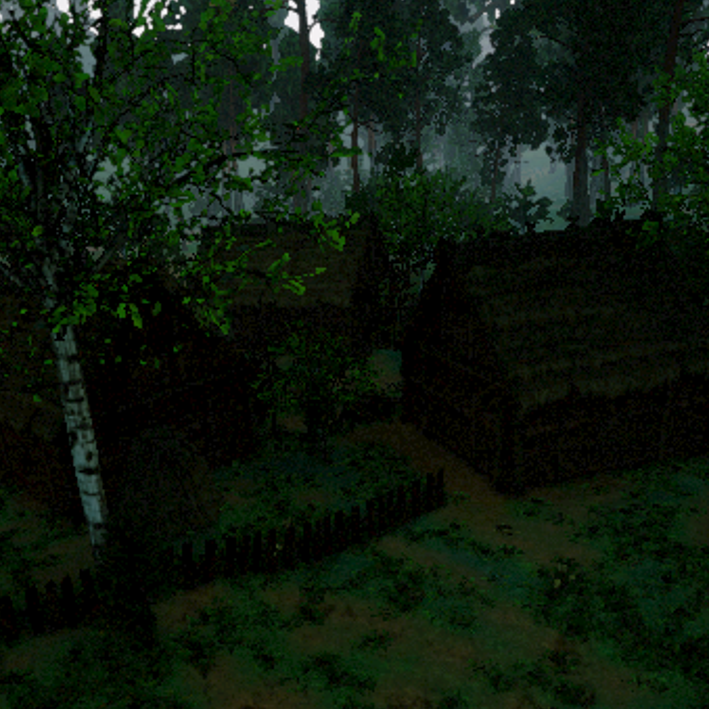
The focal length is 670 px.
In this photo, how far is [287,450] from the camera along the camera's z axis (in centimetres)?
2722

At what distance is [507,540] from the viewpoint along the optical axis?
1997 cm

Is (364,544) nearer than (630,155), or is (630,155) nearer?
(364,544)

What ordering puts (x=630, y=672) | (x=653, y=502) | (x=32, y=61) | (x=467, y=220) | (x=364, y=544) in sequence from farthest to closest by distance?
1. (x=467, y=220)
2. (x=653, y=502)
3. (x=364, y=544)
4. (x=630, y=672)
5. (x=32, y=61)

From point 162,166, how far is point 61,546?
1197 cm

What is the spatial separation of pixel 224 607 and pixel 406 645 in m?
4.57

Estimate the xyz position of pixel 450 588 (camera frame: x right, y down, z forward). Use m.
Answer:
(2.44, 6.24, 17.53)

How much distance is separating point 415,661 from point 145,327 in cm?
1447

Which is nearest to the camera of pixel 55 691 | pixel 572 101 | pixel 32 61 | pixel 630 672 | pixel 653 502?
pixel 32 61

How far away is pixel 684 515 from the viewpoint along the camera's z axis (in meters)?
21.1

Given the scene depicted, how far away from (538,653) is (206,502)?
10503mm

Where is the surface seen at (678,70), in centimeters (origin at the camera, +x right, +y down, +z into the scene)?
(1124, -988, 2703)

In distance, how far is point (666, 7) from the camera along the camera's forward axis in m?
65.8

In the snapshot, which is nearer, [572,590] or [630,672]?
[630,672]

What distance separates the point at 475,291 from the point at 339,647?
1290 cm

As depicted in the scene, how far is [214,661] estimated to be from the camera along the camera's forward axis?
14.1 metres

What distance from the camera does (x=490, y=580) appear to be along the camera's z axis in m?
18.0

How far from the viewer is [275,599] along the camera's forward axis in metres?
17.0

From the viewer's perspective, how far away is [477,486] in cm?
2356

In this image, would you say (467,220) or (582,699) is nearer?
(582,699)

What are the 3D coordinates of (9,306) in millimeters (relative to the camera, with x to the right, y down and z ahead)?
(-15008, -2033, 27603)

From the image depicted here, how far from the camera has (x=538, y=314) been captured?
23.7 meters

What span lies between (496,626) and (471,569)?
2488 mm
